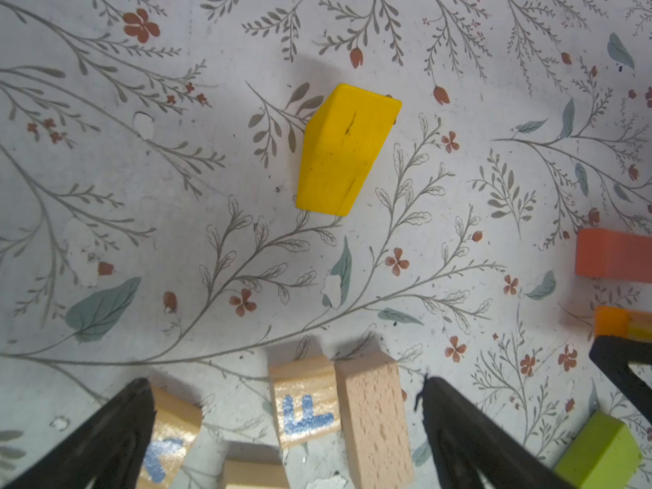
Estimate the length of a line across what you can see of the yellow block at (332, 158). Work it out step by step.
Real size ≈ 5.7 cm
Edge pixels: (307, 210), (367, 91)
Size in the image = sqrt((367 - 307)^2 + (210 - 91)^2) = 133 px
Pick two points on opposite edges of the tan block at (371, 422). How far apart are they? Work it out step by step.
Real size ≈ 3.2 cm
Edge pixels: (343, 427), (405, 418)
Size in the image = sqrt((405 - 343)^2 + (427 - 418)^2) = 63 px
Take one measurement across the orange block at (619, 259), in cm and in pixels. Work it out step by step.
Real size ≈ 2.8 cm
Edge pixels: (618, 279), (622, 233)
Size in the image = sqrt((622 - 618)^2 + (279 - 233)^2) = 46 px
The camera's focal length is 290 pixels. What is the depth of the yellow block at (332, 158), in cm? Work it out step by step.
Distance = focal length * real size / size in the image = 290 * 5.7 / 133 = 12.4 cm
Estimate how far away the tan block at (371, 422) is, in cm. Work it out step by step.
Distance = focal length * real size / size in the image = 290 * 3.2 / 63 = 14.7 cm
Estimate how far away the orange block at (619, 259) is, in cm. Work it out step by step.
Distance = focal length * real size / size in the image = 290 * 2.8 / 46 = 17.7 cm
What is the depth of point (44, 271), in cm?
11.9
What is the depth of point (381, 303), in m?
0.158
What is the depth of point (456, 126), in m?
0.174
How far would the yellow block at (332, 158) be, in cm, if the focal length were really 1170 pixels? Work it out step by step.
Distance = focal length * real size / size in the image = 1170 * 5.7 / 133 = 50.1 cm
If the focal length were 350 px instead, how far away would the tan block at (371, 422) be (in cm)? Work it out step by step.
Distance = focal length * real size / size in the image = 350 * 3.2 / 63 = 17.8 cm
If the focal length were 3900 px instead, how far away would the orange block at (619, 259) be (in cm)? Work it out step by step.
Distance = focal length * real size / size in the image = 3900 * 2.8 / 46 = 237.4 cm
